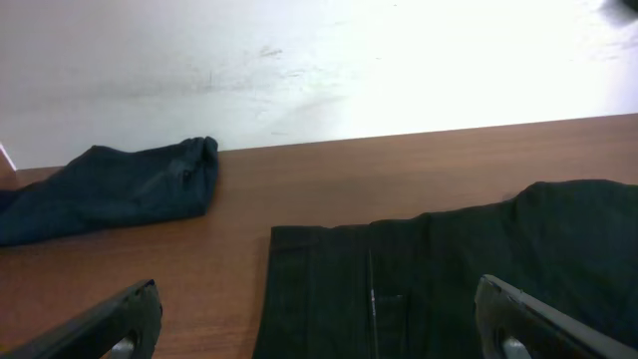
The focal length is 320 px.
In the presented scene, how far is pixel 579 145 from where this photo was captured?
0.549 metres

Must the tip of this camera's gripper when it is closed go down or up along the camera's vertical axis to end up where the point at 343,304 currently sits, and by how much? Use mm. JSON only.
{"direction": "down", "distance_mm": 81}

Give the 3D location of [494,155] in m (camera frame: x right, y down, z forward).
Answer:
(0.295, -0.043, 0.544)

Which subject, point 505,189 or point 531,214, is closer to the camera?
point 531,214

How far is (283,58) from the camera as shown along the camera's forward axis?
1.834ft

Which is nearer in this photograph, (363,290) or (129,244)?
(363,290)

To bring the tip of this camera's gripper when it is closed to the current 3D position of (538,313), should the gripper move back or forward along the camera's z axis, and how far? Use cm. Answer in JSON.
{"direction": "back", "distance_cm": 2.6}

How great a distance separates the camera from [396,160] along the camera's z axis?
1.814 feet

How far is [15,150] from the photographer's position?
0.614 metres

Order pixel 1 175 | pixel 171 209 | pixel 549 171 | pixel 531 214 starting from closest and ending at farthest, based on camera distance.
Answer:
pixel 531 214 → pixel 171 209 → pixel 549 171 → pixel 1 175

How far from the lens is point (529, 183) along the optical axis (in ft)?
1.502

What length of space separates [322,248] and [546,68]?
21.91 inches

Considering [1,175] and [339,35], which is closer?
[339,35]

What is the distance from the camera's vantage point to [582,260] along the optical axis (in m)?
0.326

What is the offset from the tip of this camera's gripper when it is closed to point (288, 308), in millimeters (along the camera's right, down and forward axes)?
(-28, 85, 203)

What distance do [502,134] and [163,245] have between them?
0.607 m

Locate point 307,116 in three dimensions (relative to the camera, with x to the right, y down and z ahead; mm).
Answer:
(-25, -122, 614)

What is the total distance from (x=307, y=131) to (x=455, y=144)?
276 mm

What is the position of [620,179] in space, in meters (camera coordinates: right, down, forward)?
(0.422, -0.001, 0.450)

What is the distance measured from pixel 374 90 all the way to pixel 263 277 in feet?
1.322

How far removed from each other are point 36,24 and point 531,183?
79.2 centimetres

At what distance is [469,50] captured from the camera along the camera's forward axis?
570 millimetres

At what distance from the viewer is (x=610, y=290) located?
11.55 inches

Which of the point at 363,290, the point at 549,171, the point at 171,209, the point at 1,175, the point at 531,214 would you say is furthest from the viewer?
the point at 1,175

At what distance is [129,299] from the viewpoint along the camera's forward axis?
0.081m

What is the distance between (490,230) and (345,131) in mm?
338

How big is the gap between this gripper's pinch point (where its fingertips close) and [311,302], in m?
0.222
